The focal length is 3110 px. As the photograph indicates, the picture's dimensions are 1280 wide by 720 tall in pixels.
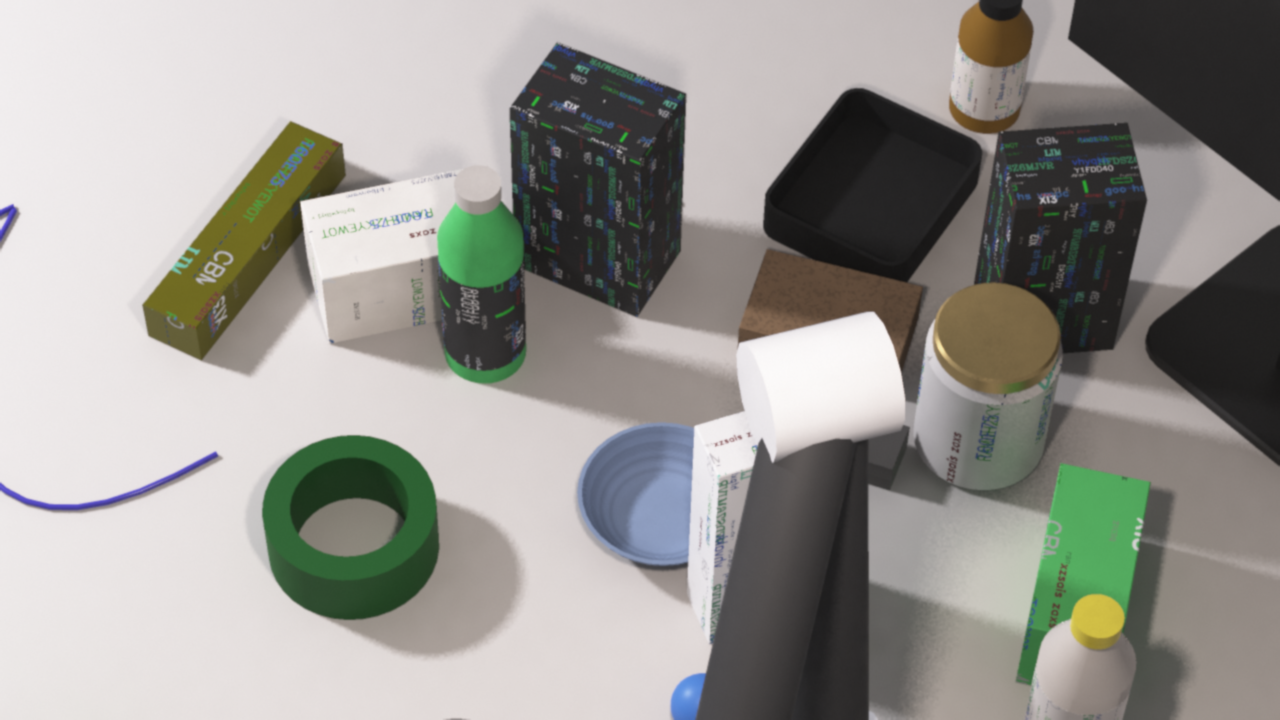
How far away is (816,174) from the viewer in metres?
2.22

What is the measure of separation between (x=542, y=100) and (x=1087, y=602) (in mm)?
500

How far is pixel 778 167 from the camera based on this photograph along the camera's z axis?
2.22 meters

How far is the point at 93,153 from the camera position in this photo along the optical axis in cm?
222.3

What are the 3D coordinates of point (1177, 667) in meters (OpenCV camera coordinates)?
(0.343, 0.196, 1.983)

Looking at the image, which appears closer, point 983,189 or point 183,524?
point 183,524

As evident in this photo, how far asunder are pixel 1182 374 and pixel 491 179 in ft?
1.63

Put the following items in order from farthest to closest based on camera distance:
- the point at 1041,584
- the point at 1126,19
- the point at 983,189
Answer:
the point at 983,189 > the point at 1126,19 > the point at 1041,584

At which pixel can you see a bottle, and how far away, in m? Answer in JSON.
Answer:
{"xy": [1084, 666], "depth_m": 1.827}

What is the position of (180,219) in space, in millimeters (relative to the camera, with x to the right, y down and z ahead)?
(-324, -99, 2189)

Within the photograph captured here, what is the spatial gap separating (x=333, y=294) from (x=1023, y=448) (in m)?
0.47

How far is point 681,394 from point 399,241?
0.22 meters

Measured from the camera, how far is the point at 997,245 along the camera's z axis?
2.06m

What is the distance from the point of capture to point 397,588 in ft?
6.51

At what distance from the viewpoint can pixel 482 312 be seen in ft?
6.70

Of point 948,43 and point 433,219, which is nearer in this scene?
point 433,219

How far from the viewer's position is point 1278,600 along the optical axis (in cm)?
201.3

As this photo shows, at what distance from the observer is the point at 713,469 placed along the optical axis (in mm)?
1841
